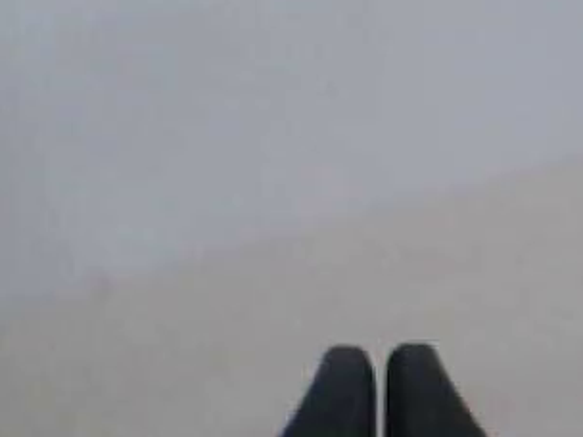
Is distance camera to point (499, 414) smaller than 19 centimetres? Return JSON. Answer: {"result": false}
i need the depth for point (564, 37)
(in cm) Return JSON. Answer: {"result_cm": 62.3}
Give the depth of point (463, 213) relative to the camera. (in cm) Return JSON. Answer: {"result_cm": 69.0}
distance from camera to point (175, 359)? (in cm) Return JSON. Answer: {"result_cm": 64.5}
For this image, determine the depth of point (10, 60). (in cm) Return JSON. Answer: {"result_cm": 64.5}
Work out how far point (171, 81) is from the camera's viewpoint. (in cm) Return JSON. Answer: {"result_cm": 64.9}
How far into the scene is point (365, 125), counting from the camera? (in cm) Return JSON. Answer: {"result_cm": 65.8}
